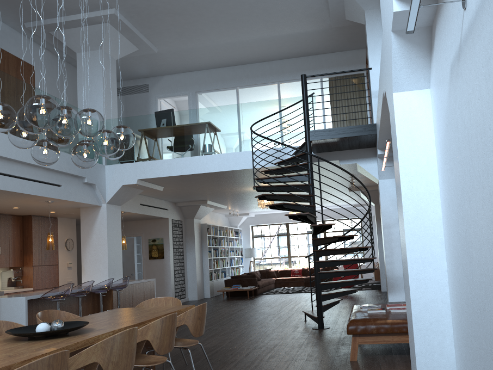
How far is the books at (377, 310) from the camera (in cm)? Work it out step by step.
Opposite edges: (367, 310), (385, 311)
Actual size ≈ 23.8 cm
Size in the image = sqrt((385 - 367)^2 + (311 - 310)^2) = 18 px
Focal length ≈ 480 px
Depth = focal length * actual size / size in the image = 480 * 23.8 / 18 = 634.7 cm
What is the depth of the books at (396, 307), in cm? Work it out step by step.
Opposite edges: (386, 307), (406, 306)
Actual size ≈ 26.6 cm
Size in the image = sqrt((406 - 386)^2 + (307 - 306)^2) = 20 px
Depth = focal length * actual size / size in the image = 480 * 26.6 / 20 = 638.4 cm
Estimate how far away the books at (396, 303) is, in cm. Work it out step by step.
Opposite edges: (387, 302), (406, 303)
Actual size ≈ 25.5 cm
Size in the image = sqrt((406 - 387)^2 + (303 - 302)^2) = 19 px
Depth = focal length * actual size / size in the image = 480 * 25.5 / 19 = 644.2 cm
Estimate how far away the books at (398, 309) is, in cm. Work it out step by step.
Opposite edges: (389, 310), (406, 309)
Actual size ≈ 21.3 cm
Size in the image = sqrt((406 - 389)^2 + (310 - 309)^2) = 17 px
Depth = focal length * actual size / size in the image = 480 * 21.3 / 17 = 601.4 cm
